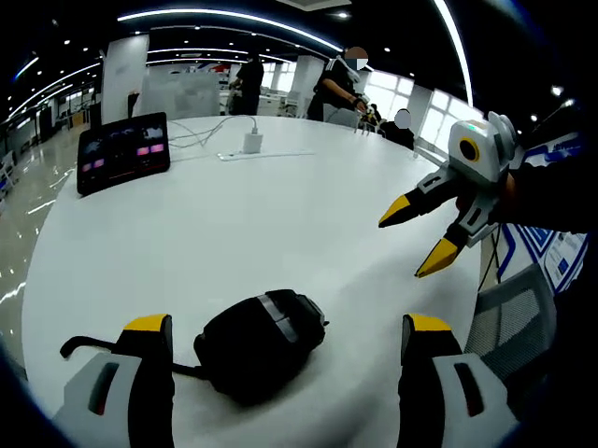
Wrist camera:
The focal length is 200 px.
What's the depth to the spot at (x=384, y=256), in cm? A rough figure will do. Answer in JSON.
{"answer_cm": 29}

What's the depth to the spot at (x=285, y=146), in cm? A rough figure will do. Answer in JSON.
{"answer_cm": 61}

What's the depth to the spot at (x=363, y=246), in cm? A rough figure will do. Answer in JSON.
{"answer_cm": 30}

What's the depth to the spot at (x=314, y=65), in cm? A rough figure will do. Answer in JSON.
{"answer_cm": 460}

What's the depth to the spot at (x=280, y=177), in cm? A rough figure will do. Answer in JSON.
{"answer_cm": 42}

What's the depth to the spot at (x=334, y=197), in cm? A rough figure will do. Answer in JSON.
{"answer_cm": 40}

